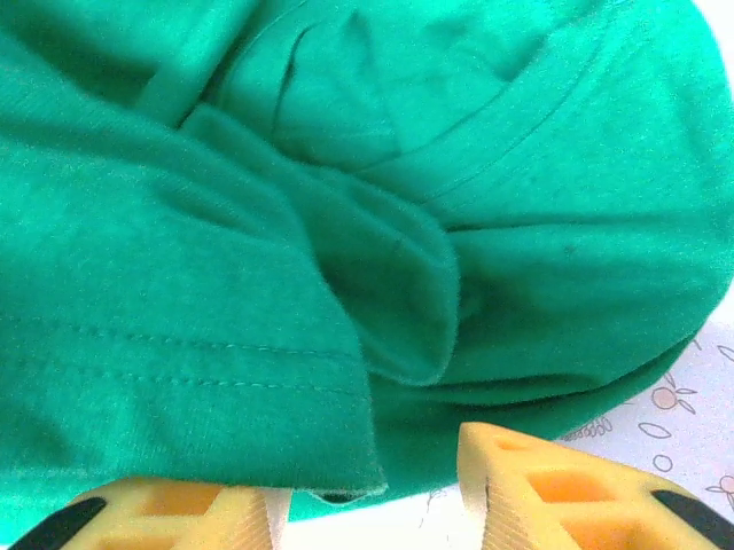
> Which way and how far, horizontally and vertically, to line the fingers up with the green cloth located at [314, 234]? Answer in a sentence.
The in-plane displacement between the gripper axis and the green cloth amounts to 16 mm to the left and 28 mm up.
